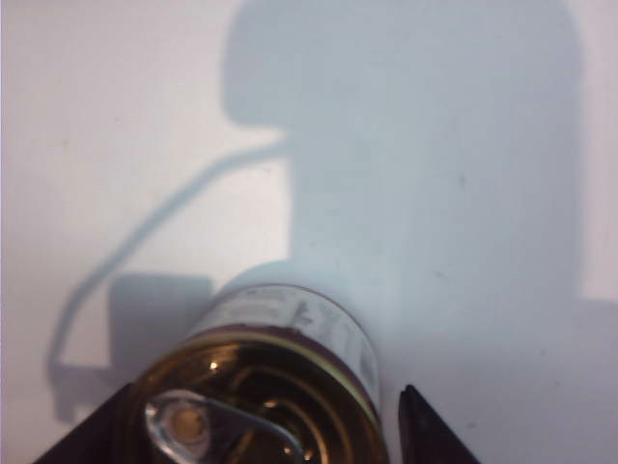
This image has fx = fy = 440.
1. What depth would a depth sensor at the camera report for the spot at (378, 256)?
111 millimetres
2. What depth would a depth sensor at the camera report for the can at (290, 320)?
87 millimetres
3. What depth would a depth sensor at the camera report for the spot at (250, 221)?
114 millimetres
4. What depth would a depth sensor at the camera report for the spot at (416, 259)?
110 millimetres
